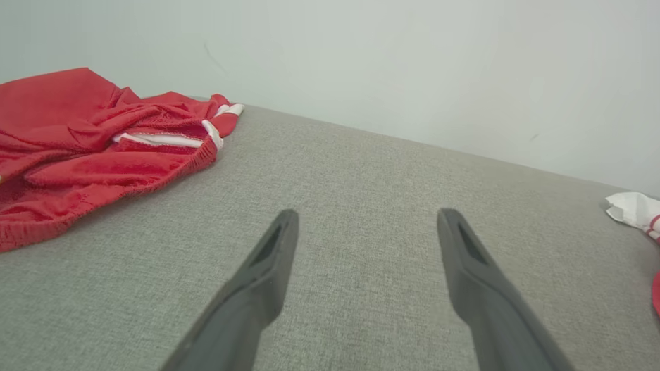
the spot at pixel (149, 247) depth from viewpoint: 23.0cm
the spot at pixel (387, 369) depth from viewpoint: 17.6cm
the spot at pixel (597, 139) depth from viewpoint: 56.2cm
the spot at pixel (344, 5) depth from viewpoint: 54.5cm
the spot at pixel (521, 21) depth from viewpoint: 50.9cm
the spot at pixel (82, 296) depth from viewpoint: 19.8cm
